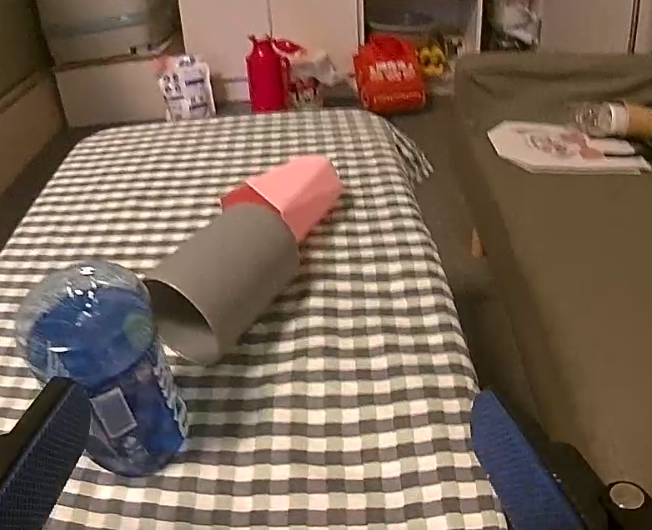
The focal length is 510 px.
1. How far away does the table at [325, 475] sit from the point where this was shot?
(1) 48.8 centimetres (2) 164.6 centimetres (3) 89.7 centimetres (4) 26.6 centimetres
4
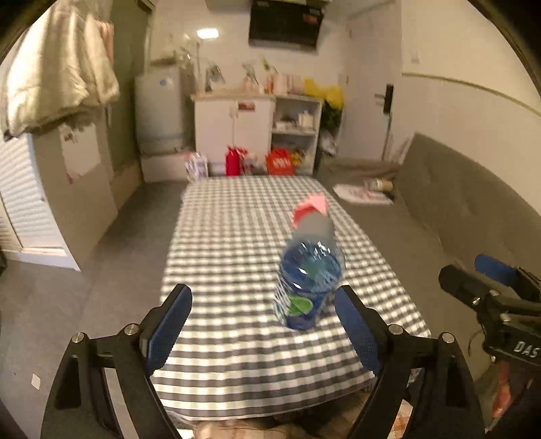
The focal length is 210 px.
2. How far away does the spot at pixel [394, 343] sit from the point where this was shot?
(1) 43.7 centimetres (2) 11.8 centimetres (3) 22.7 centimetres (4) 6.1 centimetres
4
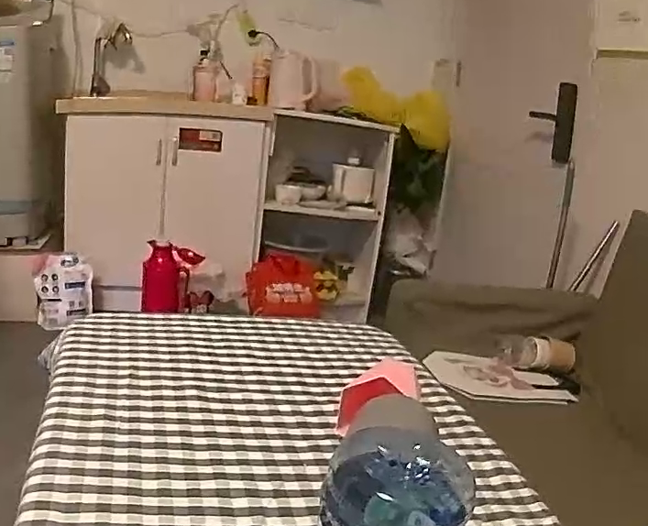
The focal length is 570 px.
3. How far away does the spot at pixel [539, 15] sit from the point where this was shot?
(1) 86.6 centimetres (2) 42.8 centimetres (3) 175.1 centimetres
3
